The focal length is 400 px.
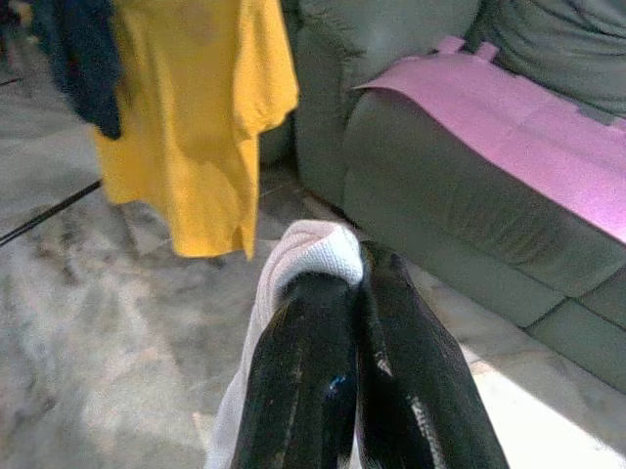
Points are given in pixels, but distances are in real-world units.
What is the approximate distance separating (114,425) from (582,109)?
1.14 m

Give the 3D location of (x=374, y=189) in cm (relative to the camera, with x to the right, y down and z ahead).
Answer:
(12.4, -9.9, 84.7)

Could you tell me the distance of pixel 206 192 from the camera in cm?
74.5

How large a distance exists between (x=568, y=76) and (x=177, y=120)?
2.912 feet

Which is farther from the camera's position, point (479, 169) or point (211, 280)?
point (211, 280)

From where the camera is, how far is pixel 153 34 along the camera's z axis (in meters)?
0.55

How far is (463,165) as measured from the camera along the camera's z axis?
0.67 meters

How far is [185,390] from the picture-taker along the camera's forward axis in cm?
74.3

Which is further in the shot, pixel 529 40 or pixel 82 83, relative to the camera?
pixel 529 40

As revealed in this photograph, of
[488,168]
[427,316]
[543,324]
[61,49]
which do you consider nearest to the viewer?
[427,316]

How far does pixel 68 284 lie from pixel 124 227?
0.18 metres

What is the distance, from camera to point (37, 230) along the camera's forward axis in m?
0.93

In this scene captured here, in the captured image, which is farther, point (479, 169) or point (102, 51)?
point (479, 169)

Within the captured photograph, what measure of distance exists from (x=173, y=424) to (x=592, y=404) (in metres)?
0.84

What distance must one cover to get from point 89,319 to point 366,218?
24.89 inches

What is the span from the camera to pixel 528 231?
0.67 m

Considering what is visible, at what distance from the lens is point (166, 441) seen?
0.69 m

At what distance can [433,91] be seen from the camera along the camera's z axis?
71.5cm

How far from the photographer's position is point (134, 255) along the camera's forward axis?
92.0 cm

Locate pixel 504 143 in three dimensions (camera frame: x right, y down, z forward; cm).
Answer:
(31.9, -15.7, 67.1)

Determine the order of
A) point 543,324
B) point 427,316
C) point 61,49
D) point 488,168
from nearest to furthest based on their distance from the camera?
point 427,316 < point 61,49 < point 488,168 < point 543,324

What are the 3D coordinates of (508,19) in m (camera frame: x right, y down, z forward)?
(0.463, -0.521, 0.951)

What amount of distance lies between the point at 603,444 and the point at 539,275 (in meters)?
0.39
